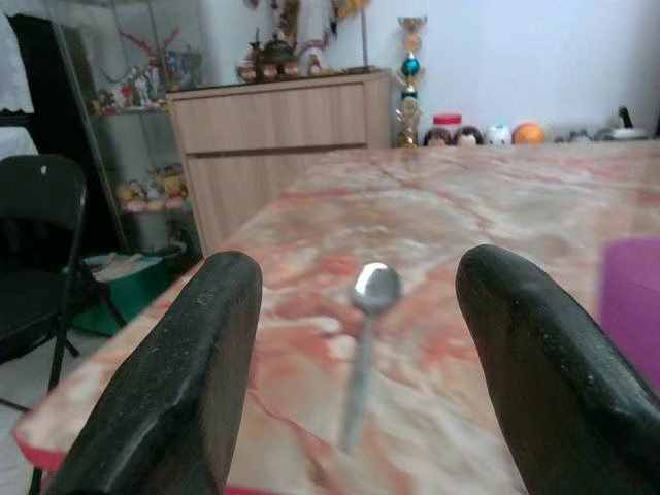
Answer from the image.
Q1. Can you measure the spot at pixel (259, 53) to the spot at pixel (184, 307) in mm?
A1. It comes to 1266 millimetres.

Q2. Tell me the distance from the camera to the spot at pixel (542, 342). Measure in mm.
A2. Estimated at 67 millimetres.

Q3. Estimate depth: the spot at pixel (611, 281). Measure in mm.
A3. Looks like 214 millimetres.

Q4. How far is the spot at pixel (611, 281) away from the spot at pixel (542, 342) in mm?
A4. It comes to 183 millimetres.

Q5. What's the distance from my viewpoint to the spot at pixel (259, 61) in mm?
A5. It's about 1172 millimetres away.

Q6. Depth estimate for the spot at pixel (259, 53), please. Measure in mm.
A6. Close to 1186 millimetres.

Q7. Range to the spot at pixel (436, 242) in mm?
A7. 467 millimetres, roughly.

